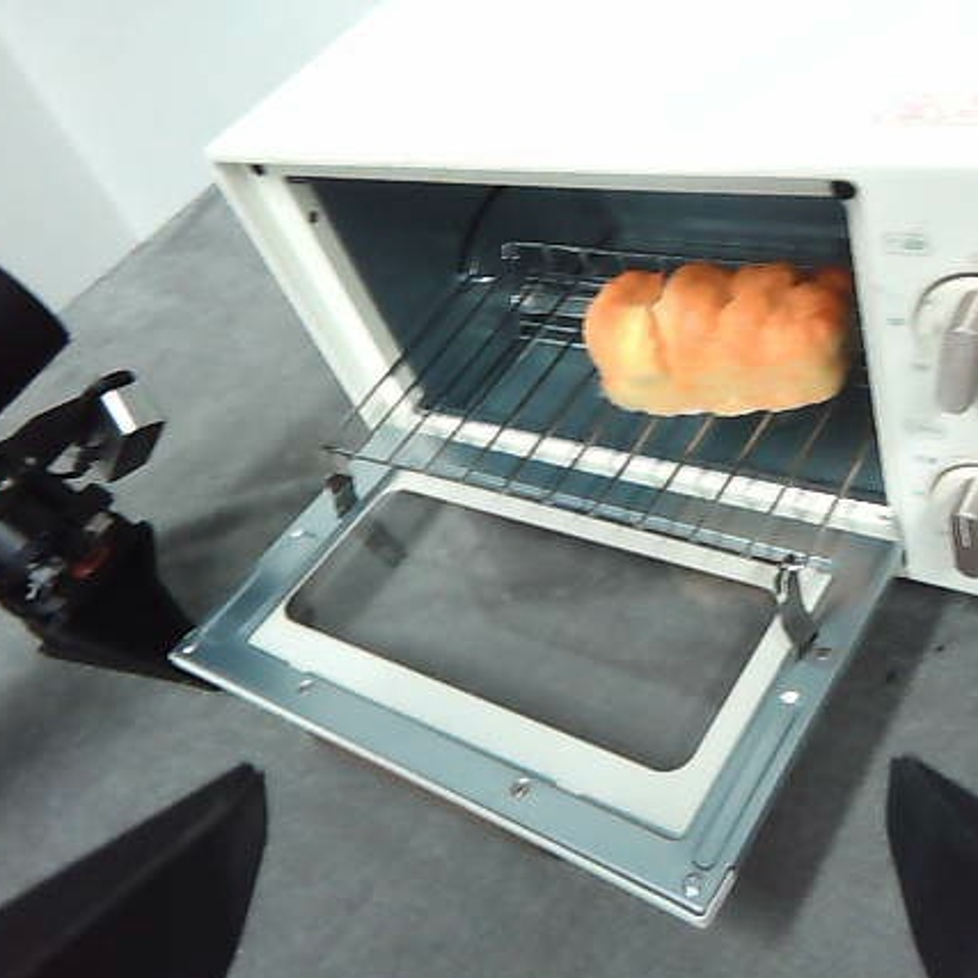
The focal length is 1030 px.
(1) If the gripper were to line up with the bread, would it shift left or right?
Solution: right
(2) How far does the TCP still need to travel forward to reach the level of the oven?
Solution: 34.0 centimetres
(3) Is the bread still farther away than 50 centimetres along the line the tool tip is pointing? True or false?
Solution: false
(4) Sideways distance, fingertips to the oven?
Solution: left by 0.7 centimetres
